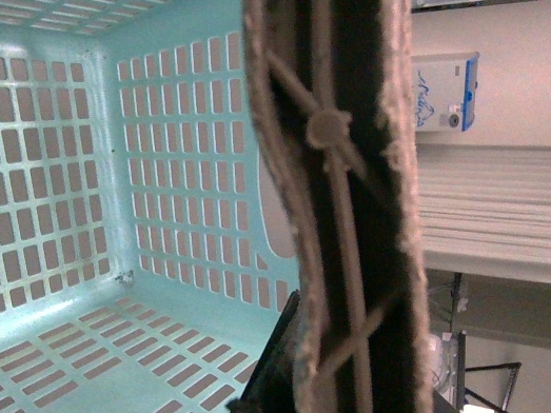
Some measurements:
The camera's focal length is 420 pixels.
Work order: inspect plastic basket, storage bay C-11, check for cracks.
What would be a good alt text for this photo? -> A dark, blurry object with a tan edge hangs close to the camera in front of a plastic basket and a pale wall.
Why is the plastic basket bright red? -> The basket isn't red; it is a pale blue-green.
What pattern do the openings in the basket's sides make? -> A grid of rounded rectangular holes
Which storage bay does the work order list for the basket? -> Bay C-11
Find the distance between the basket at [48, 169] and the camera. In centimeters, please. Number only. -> 30.8
